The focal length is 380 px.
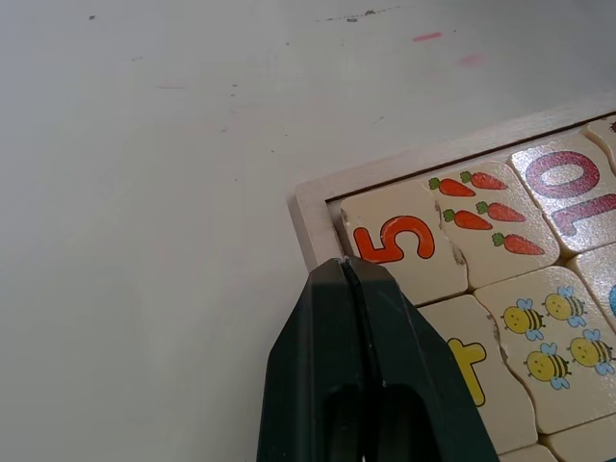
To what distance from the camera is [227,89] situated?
0.145m

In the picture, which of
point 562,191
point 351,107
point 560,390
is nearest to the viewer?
point 560,390

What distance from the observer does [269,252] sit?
0.115 m

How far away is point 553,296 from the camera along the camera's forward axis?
0.097 meters

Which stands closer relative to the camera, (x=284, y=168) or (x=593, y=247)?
(x=593, y=247)

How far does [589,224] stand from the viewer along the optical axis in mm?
104

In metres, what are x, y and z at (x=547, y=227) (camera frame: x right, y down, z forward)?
(0.067, -0.001, 0.105)

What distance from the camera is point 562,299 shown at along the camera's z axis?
0.096 metres

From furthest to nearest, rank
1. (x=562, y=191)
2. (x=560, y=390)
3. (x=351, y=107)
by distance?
(x=351, y=107) > (x=562, y=191) > (x=560, y=390)

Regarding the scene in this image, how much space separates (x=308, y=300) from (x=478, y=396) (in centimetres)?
4.8

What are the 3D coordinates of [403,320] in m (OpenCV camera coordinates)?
(0.018, 0.017, 0.072)

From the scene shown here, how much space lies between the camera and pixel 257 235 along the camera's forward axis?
0.118 meters

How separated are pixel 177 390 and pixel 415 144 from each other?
0.105m

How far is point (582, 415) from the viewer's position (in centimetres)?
8.5

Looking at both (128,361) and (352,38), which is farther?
(352,38)

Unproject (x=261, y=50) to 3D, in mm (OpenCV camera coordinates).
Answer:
(-19, -74, 153)

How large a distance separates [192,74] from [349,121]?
67 millimetres

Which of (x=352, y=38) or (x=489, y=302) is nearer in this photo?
(x=489, y=302)

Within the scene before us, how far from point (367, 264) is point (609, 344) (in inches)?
2.44

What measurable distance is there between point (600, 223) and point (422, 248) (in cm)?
5.0

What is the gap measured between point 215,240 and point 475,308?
77 millimetres

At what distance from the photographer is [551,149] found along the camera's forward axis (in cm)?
11.6

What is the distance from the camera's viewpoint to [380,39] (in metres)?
0.150
